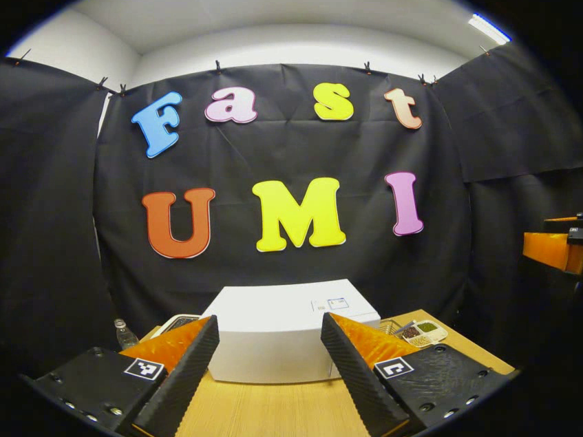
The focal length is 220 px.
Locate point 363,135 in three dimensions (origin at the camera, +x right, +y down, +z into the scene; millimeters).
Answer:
(315, -402, 847)

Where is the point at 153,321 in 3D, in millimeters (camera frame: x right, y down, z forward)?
(-577, 501, 708)

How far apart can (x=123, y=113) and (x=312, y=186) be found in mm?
975

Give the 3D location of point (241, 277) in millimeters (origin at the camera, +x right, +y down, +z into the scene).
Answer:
(-182, 247, 764)

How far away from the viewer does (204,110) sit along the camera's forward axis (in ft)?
2.55

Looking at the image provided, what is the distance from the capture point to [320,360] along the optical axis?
15.05 inches

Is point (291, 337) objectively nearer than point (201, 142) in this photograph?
Yes

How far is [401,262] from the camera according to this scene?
83.3 centimetres

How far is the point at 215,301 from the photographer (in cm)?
49.7

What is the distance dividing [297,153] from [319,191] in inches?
7.52

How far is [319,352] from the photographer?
0.38 metres

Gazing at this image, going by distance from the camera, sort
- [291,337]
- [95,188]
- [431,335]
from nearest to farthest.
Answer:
[291,337], [431,335], [95,188]

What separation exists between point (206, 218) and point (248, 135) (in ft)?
1.30

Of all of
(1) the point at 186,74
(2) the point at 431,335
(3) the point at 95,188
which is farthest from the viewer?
(1) the point at 186,74

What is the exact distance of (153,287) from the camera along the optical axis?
70.1 cm

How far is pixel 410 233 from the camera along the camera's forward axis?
0.83m

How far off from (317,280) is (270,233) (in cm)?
27.2

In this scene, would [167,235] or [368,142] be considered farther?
[368,142]

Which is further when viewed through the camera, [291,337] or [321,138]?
[321,138]

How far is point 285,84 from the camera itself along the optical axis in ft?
2.69

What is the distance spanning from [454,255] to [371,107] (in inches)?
34.51

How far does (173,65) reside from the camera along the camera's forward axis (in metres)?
0.76

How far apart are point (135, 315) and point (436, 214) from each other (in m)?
1.43
